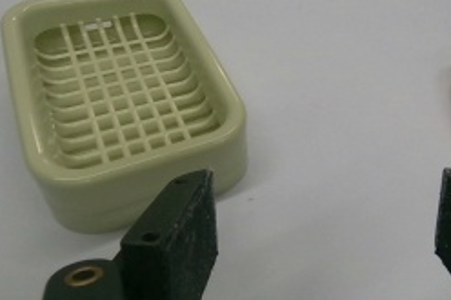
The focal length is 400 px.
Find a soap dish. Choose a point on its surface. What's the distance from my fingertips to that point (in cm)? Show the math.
Where the fingertips would meet: at (319, 201), depth ≈ 11.4 cm
Soap dish: at (119, 104), depth ≈ 18.2 cm
Forward = object depth − fingertip depth = 18.2 − 11.4 = 6.8 cm
Right of the fingertips ≈ -8.7 cm
Down from the fingertips ≈ -4.0 cm
Total distance = √(forward² + right² + down²) = √(6.8² + (-8.7)² + (-4.0)²) = 11.7 cm
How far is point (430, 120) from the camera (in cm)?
22.2
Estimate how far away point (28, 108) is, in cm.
15.0
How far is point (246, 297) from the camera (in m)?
0.151
